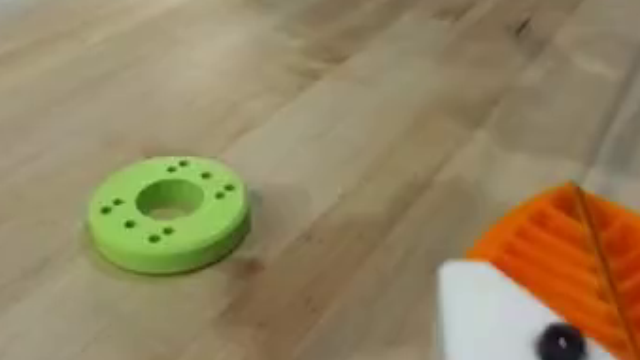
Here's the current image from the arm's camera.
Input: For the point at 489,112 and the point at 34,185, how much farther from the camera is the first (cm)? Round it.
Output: 8 cm.
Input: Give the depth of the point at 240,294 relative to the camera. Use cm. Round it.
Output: Roughly 38 cm.
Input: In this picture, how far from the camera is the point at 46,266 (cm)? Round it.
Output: 40 cm, roughly.
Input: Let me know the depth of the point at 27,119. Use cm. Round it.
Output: Roughly 52 cm.
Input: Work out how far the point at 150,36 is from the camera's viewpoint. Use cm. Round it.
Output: About 62 cm from the camera.
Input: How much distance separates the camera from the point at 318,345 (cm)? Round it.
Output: Roughly 36 cm.
